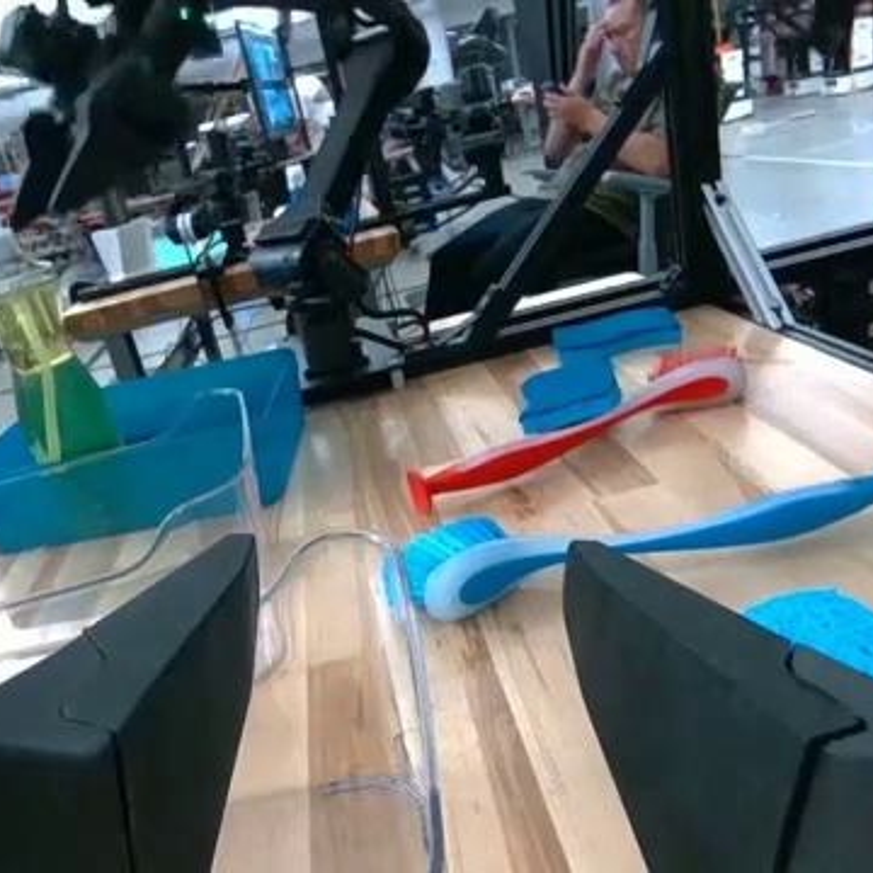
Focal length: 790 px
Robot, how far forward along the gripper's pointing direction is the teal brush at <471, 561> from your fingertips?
Estimated 26.2 cm.
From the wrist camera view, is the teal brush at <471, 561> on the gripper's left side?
no
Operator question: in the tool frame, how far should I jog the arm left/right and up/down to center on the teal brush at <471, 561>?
It's 4.8 cm to the right and 13.8 cm down.
